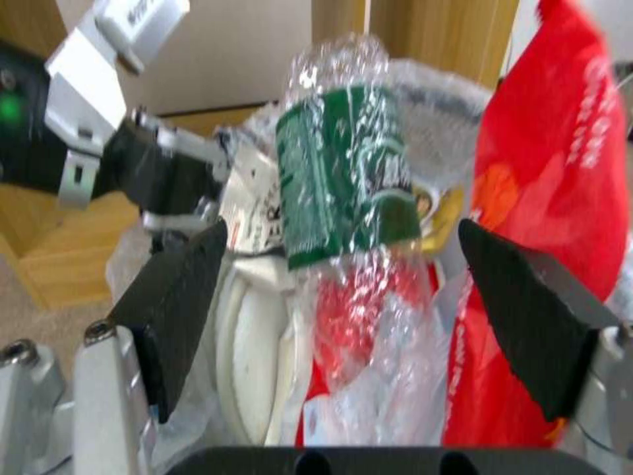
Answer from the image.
Input: From where this photo was taken, how far away is the point at (61, 320) (centimetres)? Round it. Just the number.
Output: 54
Input: Need to know how much deeper the point at (48, 242) is than the point at (153, 193). (Unit: centimetres) Round it. Just the number.
Output: 38
Input: Quick check: how far is the point at (153, 193) from the point at (48, 307) (centimetres)? Round it. Just the number.
Output: 58
Input: Give me the depth of the point at (48, 307). (Unit: centimetres) Round it. Just the number.
Output: 57
Input: how far away is the point at (171, 102) from the camera in this shot
(Unit: centimetres) Round it. Just the number.
Output: 94
Input: How far away from the viewer does the point at (43, 307) sit (centimetres)? Round it. Just the number.
Output: 57
